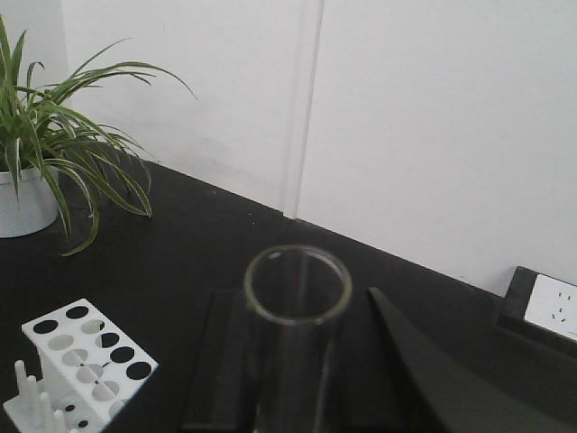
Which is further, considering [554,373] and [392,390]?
[554,373]

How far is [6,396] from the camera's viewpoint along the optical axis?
50.2 cm

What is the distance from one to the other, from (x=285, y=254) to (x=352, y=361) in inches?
1.14

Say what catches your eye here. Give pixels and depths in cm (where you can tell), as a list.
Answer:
- wider-looking clear tube (293, 380)
- white holed rack (86, 362): 43.9 cm
- potted plant (36, 153): 67.1 cm

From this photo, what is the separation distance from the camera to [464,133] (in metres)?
0.730

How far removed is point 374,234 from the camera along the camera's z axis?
0.881 m

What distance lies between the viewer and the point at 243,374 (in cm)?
8.3

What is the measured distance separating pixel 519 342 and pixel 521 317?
1.50 inches

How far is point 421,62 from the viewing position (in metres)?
0.730

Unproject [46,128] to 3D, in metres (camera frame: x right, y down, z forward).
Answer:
(-0.391, -0.119, 0.728)

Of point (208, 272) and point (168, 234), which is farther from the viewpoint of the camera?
point (168, 234)

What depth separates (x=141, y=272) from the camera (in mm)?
728

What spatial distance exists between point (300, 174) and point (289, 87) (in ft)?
0.578

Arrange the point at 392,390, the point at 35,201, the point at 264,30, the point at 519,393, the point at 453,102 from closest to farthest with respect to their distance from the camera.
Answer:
1. the point at 392,390
2. the point at 519,393
3. the point at 453,102
4. the point at 35,201
5. the point at 264,30

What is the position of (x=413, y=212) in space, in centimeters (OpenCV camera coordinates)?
(23.2, 2.0, 82.2)

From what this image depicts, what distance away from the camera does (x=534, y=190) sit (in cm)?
70.3

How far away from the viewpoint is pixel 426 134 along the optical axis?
2.501 ft

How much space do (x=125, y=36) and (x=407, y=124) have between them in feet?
2.330
